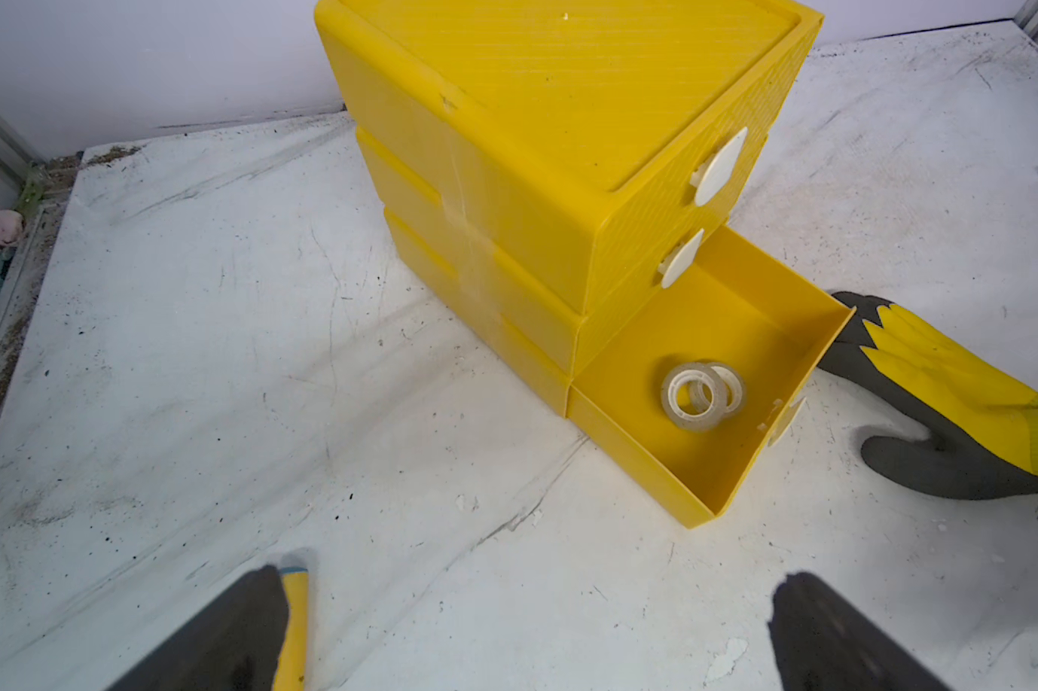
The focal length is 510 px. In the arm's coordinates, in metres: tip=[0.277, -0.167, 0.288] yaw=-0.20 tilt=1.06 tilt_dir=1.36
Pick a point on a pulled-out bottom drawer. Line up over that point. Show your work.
Pulled-out bottom drawer: at (645, 467)
Going straight down, the gripper lands at: (530, 655)
Gap right in the image ≈ 0.076 m
Gap up in the image ≈ 0.096 m
Image right, in the arm's axes = (cos(yaw), sin(yaw)) = (cos(-0.20), sin(-0.20)) = (0.980, -0.199)
Image up, in the arm's axes = (-sin(yaw), cos(yaw)) = (0.199, 0.980)
Move = gap right × image right + gap up × image up = 0.076 × (0.980, -0.199) + 0.096 × (0.199, 0.980) = (0.094, 0.079) m
Goal = tip + move = (0.277, -0.167) + (0.094, 0.079) = (0.371, -0.088) m
Distance to move = √(0.094² + 0.079²) = 0.123 m
Lined up before the move (within 0.02 m)? 0.123 ≥ 0.02, so no
